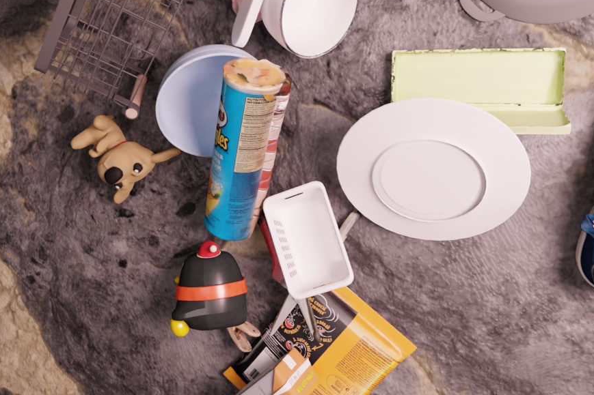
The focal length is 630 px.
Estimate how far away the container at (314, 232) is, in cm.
77.0
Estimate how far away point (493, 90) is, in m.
0.672
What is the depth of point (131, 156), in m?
0.796
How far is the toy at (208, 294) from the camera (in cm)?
82.9
